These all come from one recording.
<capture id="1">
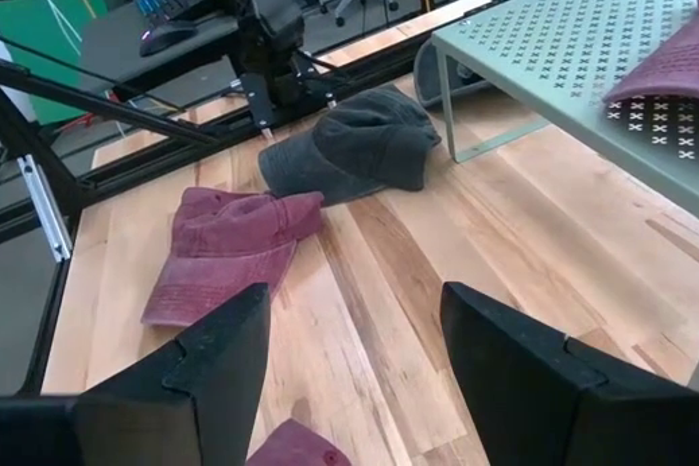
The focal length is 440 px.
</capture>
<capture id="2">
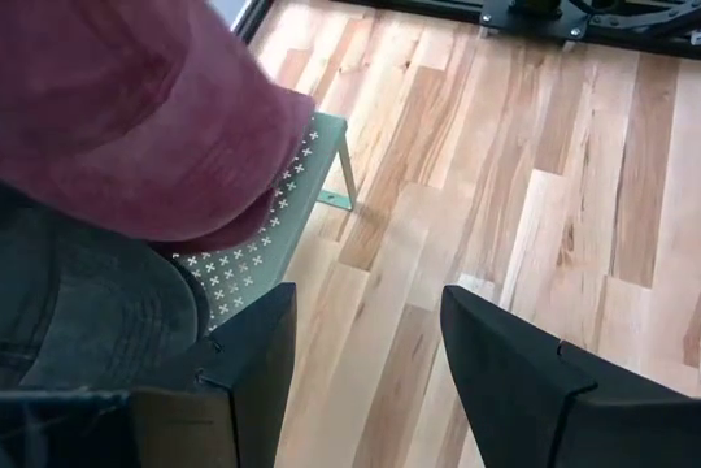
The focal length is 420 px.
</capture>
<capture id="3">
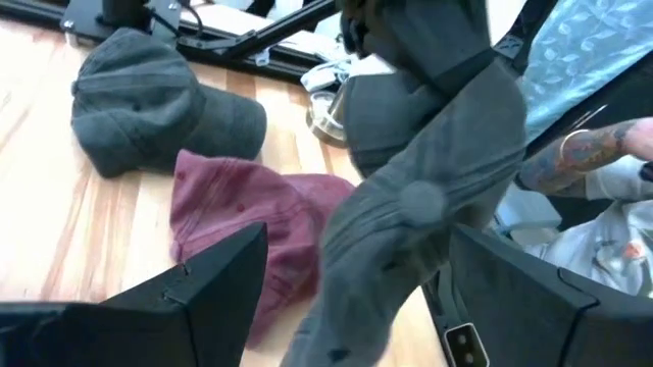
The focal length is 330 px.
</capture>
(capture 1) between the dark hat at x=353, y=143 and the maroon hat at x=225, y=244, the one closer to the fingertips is the maroon hat.
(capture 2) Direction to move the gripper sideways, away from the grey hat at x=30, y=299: right.
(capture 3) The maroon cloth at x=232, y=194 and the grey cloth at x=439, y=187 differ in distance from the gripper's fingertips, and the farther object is the maroon cloth.
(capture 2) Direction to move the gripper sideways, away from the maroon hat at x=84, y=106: right.
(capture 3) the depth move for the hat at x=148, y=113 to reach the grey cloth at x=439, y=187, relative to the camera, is closer
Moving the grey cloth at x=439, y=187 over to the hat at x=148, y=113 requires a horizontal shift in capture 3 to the left.
